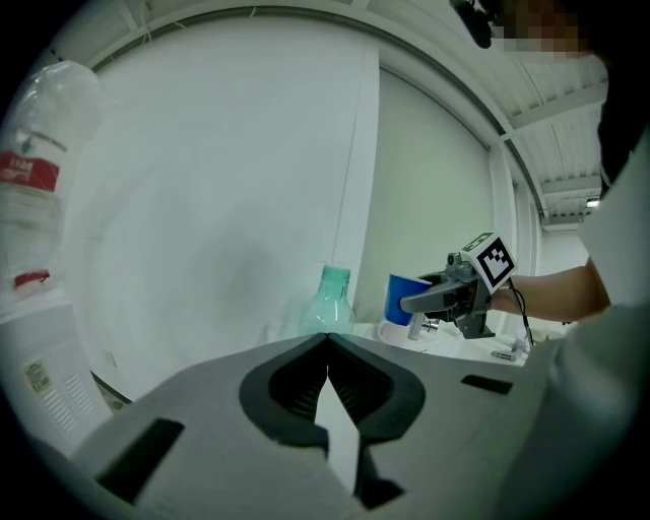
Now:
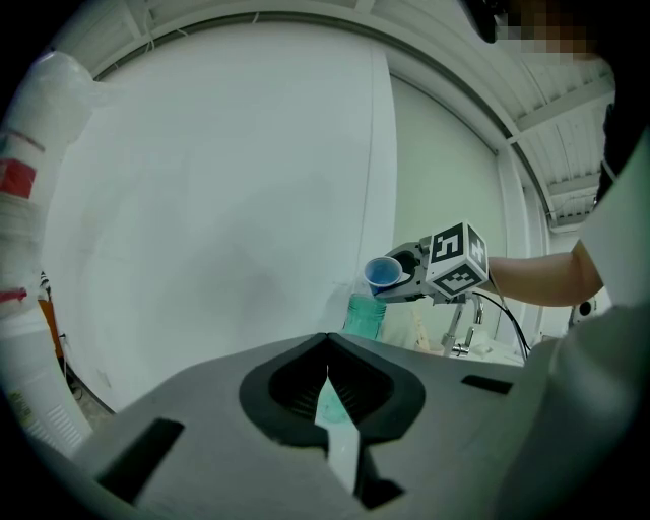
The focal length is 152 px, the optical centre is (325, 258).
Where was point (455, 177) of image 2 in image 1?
[440, 172]
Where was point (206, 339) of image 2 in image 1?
[209, 308]
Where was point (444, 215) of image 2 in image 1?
[429, 209]
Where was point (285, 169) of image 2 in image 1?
[277, 167]
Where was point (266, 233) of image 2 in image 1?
[260, 220]
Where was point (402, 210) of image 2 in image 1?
[383, 202]
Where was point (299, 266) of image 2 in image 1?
[286, 247]
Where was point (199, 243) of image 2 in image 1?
[205, 228]
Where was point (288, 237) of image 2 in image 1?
[278, 223]
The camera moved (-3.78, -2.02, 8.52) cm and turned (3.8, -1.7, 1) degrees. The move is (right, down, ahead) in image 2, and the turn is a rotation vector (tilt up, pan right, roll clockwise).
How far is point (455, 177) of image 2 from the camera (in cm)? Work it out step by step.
Match in image 1: (440, 172)
Lens distortion: too large to triangulate
Depth ≈ 69.6 cm
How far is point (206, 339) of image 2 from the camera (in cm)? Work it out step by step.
Match in image 1: (209, 308)
Lens distortion: too large to triangulate
Depth ≈ 29.8 cm
